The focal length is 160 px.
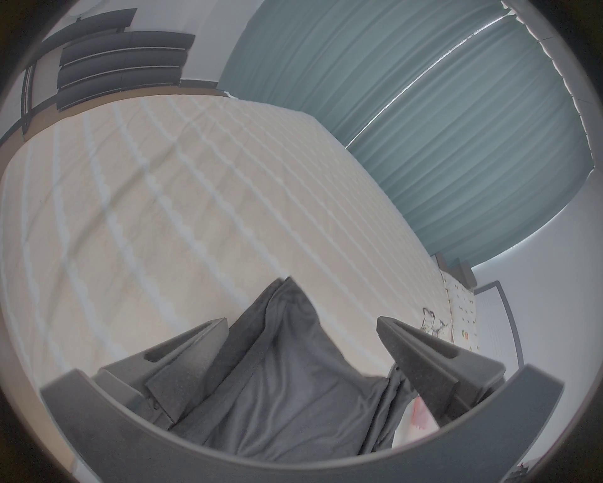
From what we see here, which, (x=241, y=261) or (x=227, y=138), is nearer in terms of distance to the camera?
(x=241, y=261)

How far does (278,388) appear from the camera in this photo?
0.514 feet

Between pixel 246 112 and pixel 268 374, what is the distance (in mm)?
694

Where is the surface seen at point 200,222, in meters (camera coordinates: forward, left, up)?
(0.210, 0.144, 0.026)

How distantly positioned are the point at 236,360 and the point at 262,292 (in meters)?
0.093

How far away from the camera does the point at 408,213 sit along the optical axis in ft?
4.190

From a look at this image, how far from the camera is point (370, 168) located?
1.244m

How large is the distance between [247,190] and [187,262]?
0.173 m

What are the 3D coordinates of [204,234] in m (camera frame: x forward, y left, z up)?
(0.208, 0.134, 0.010)

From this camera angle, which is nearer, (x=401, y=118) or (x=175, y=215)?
(x=175, y=215)

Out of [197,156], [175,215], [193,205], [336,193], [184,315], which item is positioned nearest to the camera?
[184,315]

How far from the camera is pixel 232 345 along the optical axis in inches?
6.28

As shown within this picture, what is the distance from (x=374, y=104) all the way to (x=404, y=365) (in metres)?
1.506

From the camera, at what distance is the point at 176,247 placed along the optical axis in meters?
0.176

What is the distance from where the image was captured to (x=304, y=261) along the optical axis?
293 millimetres

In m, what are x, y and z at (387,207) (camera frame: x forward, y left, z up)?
(0.837, -0.488, 0.187)

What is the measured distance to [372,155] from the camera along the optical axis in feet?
3.866

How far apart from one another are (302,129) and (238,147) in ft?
1.611

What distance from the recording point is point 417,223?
1.281m

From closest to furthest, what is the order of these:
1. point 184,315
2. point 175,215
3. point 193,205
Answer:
point 184,315 → point 175,215 → point 193,205

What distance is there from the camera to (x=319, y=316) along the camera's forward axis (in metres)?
0.255

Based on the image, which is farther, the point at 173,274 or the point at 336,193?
the point at 336,193

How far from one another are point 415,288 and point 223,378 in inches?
27.43
